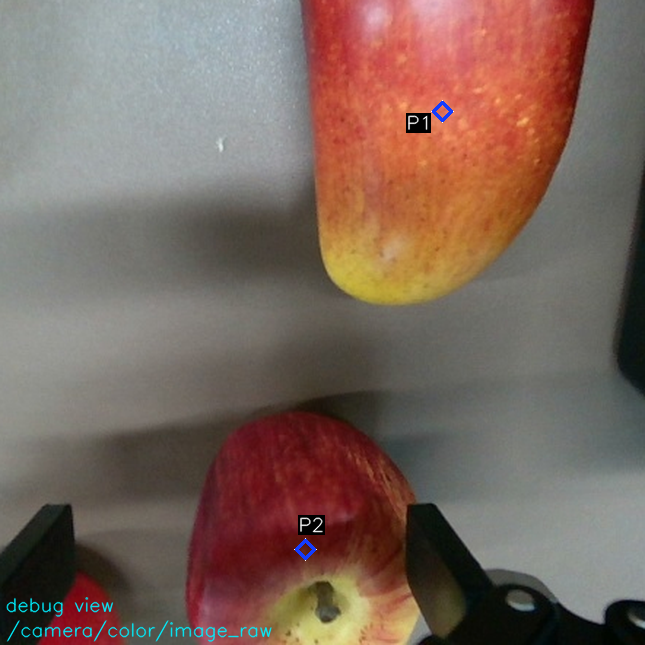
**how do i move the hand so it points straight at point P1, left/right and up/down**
right 4.3 cm, then up 10.4 cm

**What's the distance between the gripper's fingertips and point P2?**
3.1 cm

